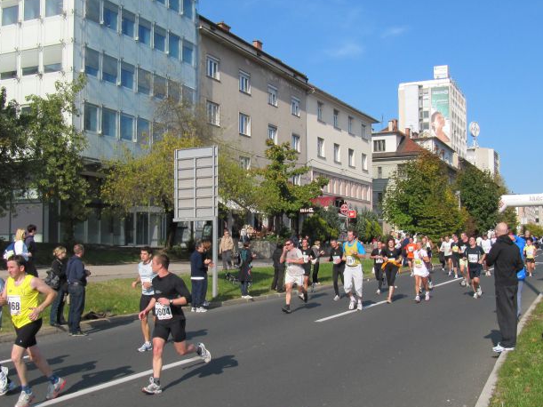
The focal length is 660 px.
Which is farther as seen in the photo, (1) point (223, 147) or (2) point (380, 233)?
(2) point (380, 233)

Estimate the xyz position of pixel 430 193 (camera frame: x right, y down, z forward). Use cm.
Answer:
(1236, -79, 5090)

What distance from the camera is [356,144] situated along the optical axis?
2580 inches

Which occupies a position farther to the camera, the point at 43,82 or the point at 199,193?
the point at 43,82

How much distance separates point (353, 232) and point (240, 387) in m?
8.91

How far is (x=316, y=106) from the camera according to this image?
190 ft

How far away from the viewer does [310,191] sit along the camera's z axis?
115 ft

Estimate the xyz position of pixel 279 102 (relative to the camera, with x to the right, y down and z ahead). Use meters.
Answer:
(0.63, -7.86, 51.58)

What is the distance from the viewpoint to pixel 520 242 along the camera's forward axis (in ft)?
69.2

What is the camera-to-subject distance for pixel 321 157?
58233 mm

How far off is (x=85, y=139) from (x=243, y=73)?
19.4 m

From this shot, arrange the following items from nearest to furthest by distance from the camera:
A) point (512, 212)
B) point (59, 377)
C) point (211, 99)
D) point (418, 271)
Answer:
point (59, 377), point (418, 271), point (211, 99), point (512, 212)

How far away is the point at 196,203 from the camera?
19735 mm

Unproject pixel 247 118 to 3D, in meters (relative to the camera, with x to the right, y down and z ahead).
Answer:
(-1.71, -6.07, 47.36)

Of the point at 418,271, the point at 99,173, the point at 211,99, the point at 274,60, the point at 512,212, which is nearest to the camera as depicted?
the point at 418,271

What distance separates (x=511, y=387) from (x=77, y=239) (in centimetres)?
3041

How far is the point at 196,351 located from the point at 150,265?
13.0 ft

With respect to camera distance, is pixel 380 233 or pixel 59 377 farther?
pixel 380 233

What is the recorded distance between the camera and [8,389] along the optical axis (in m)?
7.53

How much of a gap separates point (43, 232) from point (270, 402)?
2894 centimetres

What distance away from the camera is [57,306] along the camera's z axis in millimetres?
12892

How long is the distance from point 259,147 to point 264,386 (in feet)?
136

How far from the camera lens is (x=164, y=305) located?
762cm
